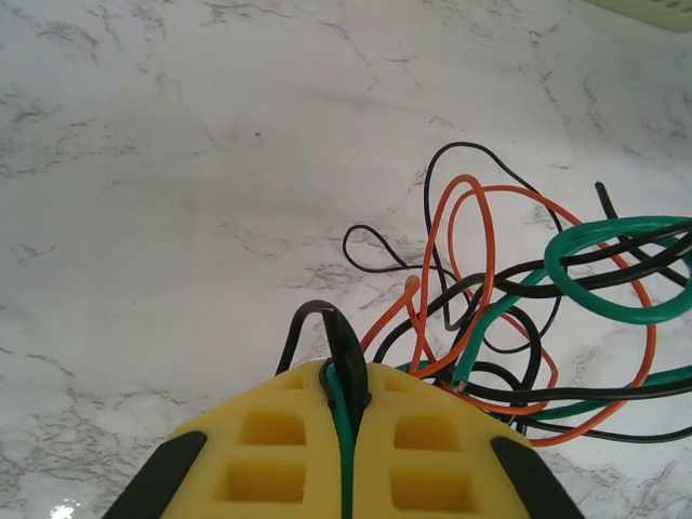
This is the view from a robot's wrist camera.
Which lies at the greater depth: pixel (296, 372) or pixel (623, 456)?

pixel (623, 456)

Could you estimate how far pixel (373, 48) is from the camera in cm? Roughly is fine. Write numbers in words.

twenty-four centimetres

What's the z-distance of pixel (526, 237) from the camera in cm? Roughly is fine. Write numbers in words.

twenty-seven centimetres

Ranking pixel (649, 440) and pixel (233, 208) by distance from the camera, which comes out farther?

pixel (649, 440)

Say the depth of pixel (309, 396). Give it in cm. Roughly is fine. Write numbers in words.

eight centimetres

